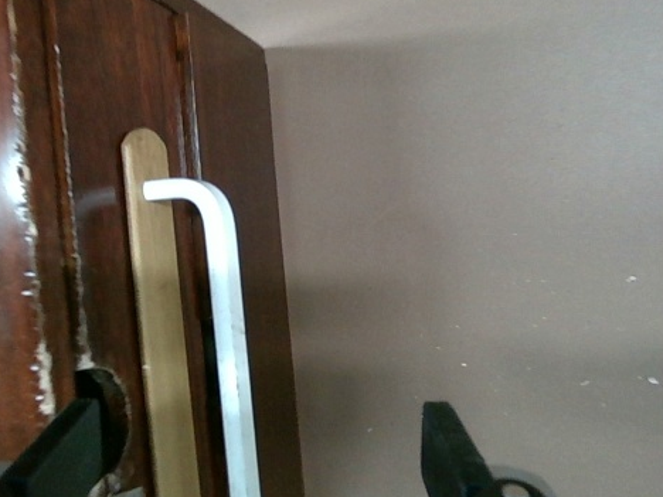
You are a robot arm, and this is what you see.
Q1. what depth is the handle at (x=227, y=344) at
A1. 19.9 centimetres

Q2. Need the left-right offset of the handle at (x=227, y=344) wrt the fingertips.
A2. left by 1.4 centimetres

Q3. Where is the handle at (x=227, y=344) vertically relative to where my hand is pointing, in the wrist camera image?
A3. up by 1.5 centimetres

